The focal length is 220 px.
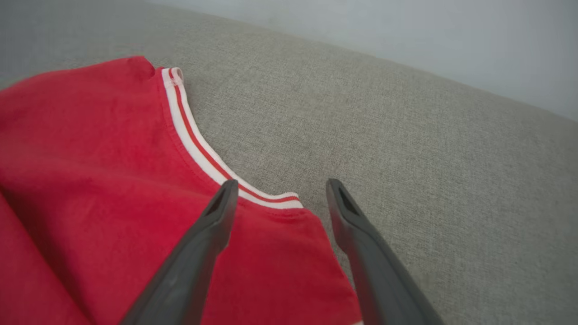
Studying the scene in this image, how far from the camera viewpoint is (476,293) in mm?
111

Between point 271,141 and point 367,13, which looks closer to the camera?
point 271,141

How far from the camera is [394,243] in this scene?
0.389 feet

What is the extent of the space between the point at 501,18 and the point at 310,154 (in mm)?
310

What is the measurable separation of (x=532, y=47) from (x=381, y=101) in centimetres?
25.4

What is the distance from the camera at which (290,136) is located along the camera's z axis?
0.488 feet

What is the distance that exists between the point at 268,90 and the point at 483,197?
167 mm

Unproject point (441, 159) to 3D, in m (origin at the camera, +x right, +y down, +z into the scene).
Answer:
(0.108, -0.001, 0.154)

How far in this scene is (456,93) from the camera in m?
0.205

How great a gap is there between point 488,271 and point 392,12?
0.317 metres

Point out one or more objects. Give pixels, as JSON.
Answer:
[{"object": "striped collar", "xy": [194, 144]}]

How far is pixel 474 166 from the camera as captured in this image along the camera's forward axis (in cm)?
15.5

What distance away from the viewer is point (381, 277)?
62 mm

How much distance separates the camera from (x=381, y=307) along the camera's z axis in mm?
56

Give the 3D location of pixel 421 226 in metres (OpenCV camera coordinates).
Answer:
(0.076, 0.037, 0.126)

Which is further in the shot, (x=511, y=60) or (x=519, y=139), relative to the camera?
(x=511, y=60)

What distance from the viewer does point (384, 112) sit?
172 mm

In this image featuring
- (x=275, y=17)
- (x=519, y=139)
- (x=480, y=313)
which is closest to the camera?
(x=480, y=313)
